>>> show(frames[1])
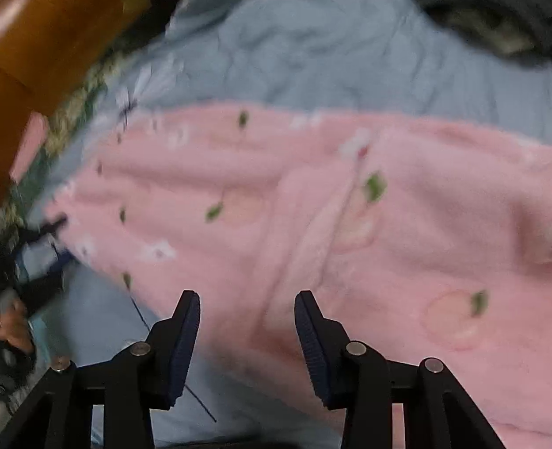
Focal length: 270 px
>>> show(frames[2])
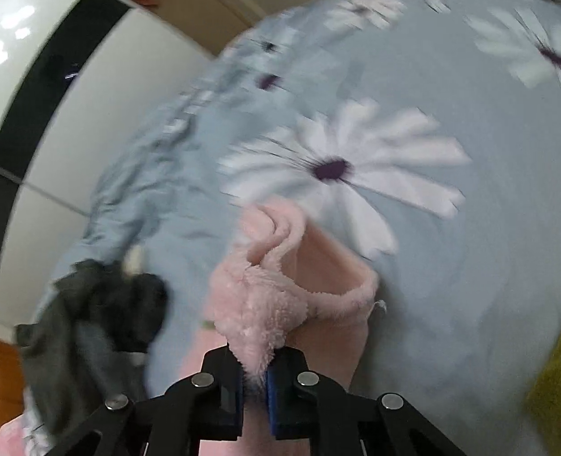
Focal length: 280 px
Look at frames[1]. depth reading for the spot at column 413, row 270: 5 inches
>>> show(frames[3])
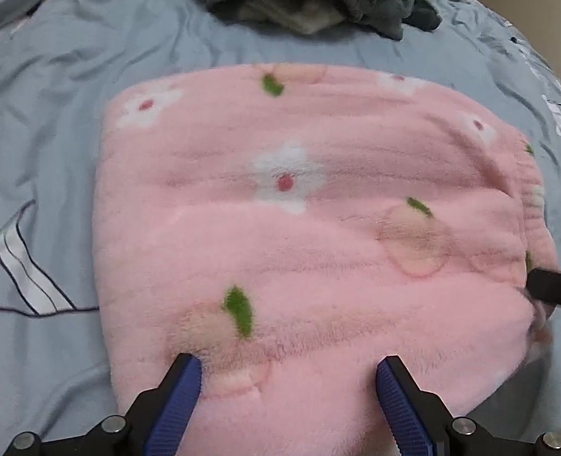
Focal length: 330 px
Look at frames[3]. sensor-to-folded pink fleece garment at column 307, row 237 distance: 6 inches
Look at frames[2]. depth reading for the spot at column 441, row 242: 7 inches
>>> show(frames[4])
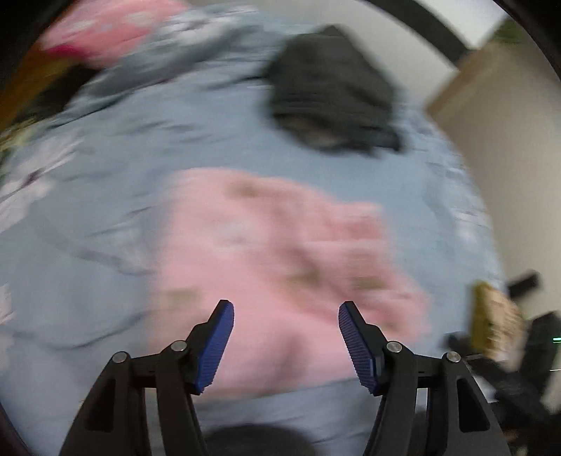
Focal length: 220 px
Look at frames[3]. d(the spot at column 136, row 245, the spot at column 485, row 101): 19 inches
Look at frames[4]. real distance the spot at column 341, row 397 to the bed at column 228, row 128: 18 inches
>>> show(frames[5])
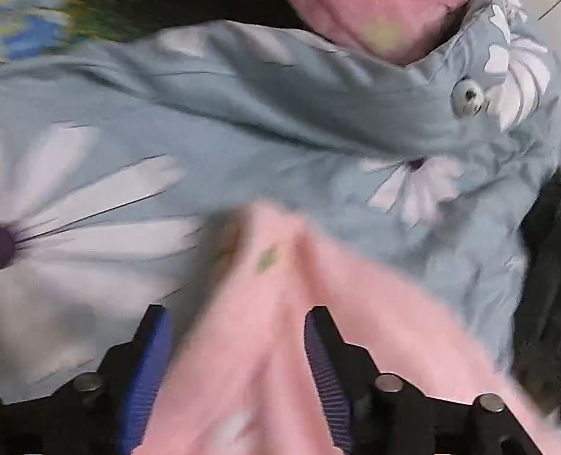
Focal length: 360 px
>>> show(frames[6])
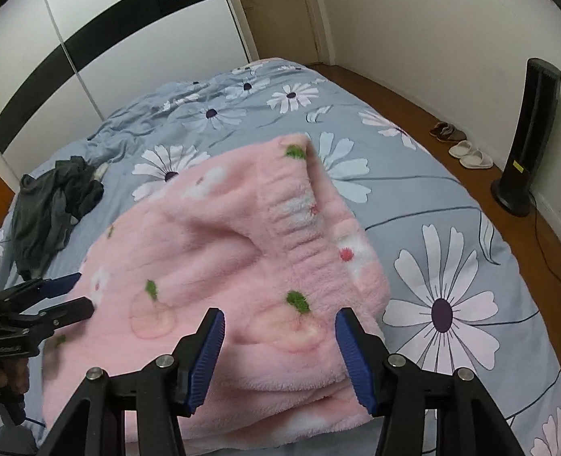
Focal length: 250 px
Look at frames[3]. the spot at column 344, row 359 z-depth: 5 inches
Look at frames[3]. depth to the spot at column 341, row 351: 5 inches
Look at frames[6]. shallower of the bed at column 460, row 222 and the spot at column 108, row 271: the spot at column 108, row 271
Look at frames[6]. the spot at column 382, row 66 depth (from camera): 67 inches
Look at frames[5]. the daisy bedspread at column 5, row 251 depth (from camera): 7 inches
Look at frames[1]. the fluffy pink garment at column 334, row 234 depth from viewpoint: 6 inches
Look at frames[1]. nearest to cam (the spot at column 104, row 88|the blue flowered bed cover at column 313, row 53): the blue flowered bed cover at column 313, row 53
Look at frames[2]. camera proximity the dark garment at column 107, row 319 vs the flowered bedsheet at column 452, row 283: the flowered bedsheet
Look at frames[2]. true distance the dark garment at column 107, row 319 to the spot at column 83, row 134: 44 inches
